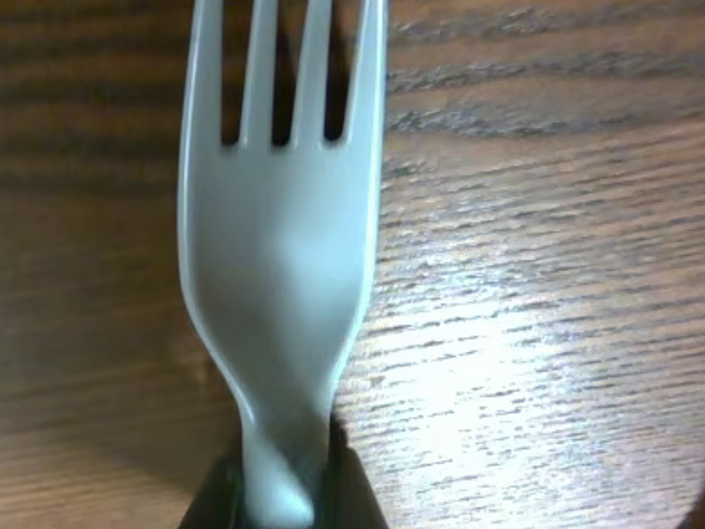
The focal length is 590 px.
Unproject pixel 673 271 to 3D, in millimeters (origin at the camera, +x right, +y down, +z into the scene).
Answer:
(46, 1, 93)

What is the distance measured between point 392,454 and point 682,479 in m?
0.05

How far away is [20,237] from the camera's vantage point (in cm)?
7.3

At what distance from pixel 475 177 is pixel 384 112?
1.6 cm

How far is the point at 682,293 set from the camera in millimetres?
95

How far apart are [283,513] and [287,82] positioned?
6.9cm

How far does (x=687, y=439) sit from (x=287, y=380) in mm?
70

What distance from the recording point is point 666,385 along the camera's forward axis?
0.10 m

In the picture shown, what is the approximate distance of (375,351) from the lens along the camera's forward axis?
0.295 feet

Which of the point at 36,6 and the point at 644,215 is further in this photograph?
the point at 644,215

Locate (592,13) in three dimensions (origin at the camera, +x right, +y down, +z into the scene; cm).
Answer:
(2.8, -3.0, 7.6)

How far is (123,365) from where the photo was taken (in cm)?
8.3

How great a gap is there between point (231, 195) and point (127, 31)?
23 mm

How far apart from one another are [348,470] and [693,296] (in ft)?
0.19

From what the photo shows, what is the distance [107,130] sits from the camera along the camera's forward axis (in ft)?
0.23

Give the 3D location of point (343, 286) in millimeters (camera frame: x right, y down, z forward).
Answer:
(-2, 3, 80)

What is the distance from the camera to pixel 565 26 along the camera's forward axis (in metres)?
0.08

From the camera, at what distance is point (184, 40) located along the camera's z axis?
2.66 inches

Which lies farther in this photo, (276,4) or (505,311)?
(505,311)

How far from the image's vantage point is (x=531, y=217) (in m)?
0.09

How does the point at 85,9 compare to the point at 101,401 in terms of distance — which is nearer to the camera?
the point at 85,9
